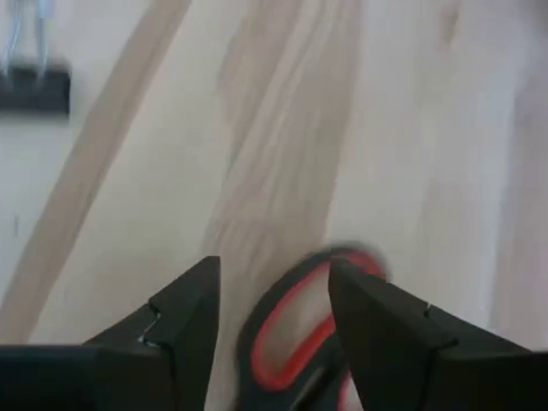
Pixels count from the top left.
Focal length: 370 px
Gripper-to-black binder clip seen at (15, 82) alignment offset, please. Report lengths in metres. Return JSON. Use signs: + is right and up. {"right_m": -0.092, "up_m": 0.051}
Checking: how far is the black binder clip seen at (15, 82) from my camera right now, in metres? Return JSON. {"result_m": 0.132}
